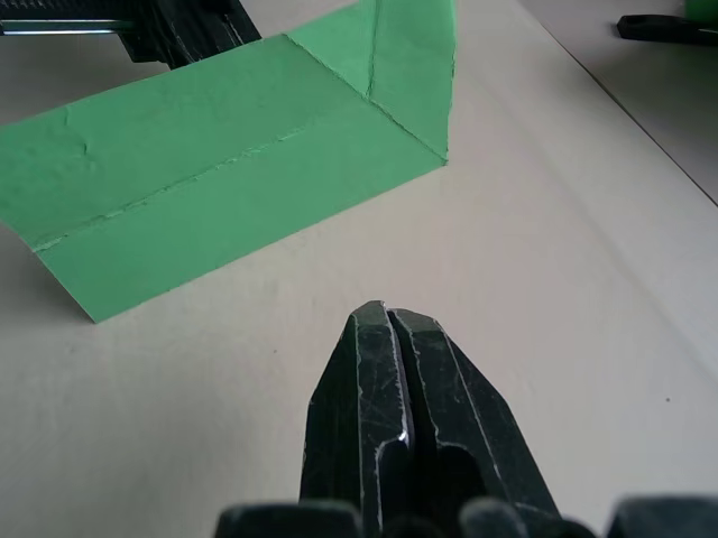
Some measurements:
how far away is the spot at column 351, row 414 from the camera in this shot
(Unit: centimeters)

approx. 6.1 centimeters

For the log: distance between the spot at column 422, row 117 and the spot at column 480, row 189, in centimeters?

approx. 3.7 centimeters

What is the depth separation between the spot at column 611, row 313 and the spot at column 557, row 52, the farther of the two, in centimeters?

approx. 7.6 centimeters

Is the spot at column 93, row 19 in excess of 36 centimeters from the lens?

no

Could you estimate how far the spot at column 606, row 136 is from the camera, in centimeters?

approx. 19.9 centimeters

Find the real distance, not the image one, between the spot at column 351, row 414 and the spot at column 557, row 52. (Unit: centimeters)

approx. 23.9 centimeters

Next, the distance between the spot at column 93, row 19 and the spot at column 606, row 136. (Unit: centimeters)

approx. 21.1 centimeters

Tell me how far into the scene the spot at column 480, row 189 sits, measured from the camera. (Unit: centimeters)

approx. 17.5 centimeters

